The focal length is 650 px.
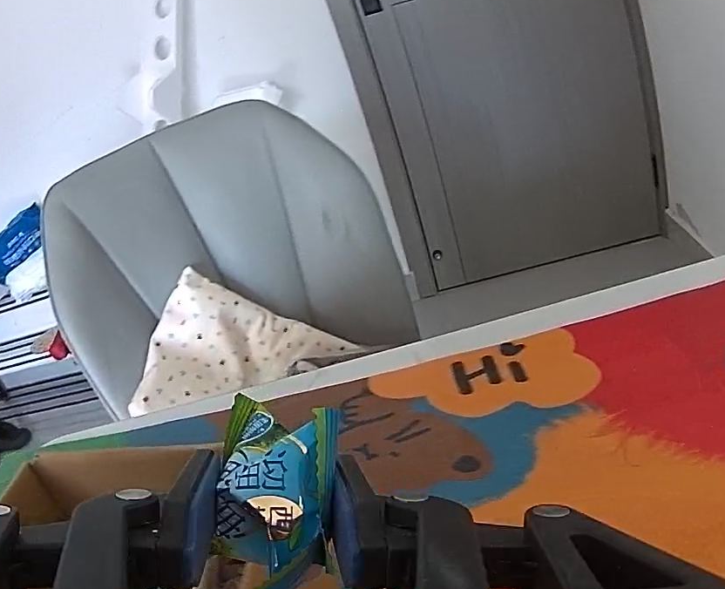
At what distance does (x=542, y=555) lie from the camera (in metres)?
0.082

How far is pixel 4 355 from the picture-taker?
6.966 feet

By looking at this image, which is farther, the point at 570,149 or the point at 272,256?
the point at 570,149

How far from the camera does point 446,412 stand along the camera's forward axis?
428mm

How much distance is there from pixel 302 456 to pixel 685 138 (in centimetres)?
183.2

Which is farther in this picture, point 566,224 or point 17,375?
point 17,375

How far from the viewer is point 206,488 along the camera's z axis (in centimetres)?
10.9

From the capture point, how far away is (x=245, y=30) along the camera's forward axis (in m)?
1.676

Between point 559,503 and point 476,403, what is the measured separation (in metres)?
0.108

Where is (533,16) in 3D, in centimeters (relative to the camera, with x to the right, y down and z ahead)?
(49.9, -77.3, 167.4)

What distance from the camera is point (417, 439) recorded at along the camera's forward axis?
16.21 inches

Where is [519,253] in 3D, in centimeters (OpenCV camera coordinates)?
(49.5, -13.0, 200.5)

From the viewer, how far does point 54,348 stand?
183.8cm

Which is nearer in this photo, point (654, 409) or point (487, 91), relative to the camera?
point (654, 409)

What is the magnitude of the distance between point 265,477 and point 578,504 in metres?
0.259

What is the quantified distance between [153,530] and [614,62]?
6.397 ft

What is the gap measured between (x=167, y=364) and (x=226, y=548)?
70.9 centimetres

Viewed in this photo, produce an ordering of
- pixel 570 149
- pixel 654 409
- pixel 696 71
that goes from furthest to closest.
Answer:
1. pixel 570 149
2. pixel 696 71
3. pixel 654 409

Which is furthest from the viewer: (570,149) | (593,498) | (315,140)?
(570,149)

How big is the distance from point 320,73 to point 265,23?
20.9 centimetres

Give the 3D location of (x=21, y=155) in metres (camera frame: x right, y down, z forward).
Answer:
(-1.060, -0.449, 1.816)

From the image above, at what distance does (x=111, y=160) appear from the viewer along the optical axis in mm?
861

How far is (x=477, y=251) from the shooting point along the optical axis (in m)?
1.994
